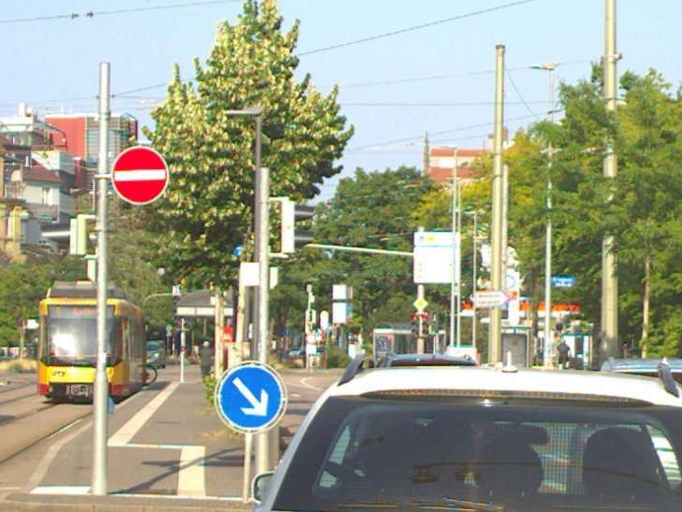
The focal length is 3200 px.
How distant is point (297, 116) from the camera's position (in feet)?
153

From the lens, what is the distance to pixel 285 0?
4763 centimetres

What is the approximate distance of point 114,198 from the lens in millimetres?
33563

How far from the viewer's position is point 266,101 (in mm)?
46840

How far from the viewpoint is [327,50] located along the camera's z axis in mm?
47404

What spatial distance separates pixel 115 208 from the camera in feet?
110

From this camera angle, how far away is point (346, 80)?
154ft
